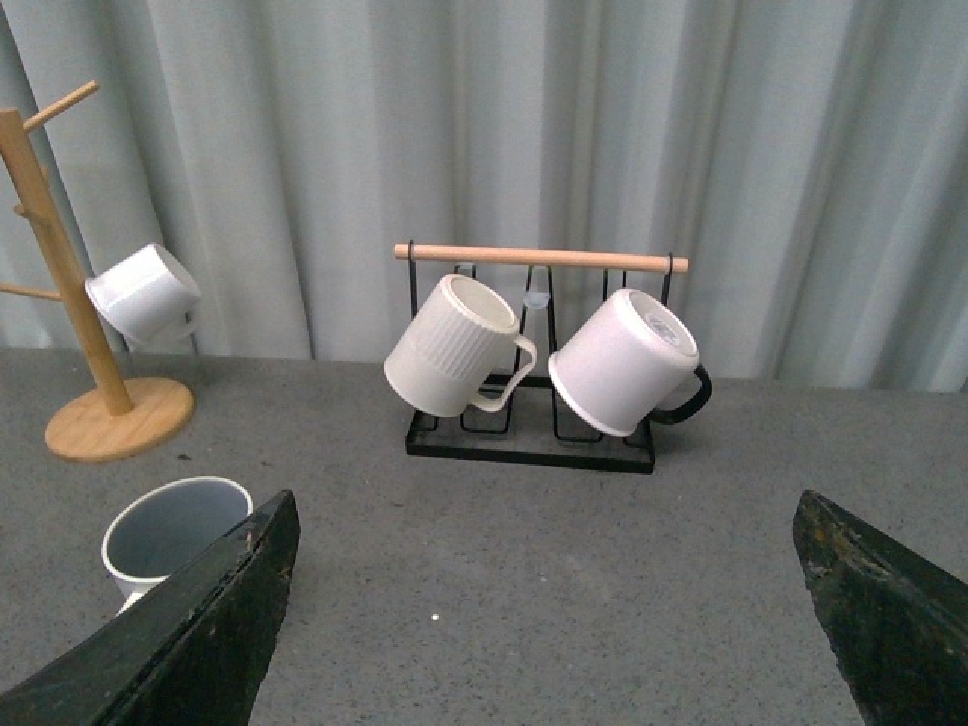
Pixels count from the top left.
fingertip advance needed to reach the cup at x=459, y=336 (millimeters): 344
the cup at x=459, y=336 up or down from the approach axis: down
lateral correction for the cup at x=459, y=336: left
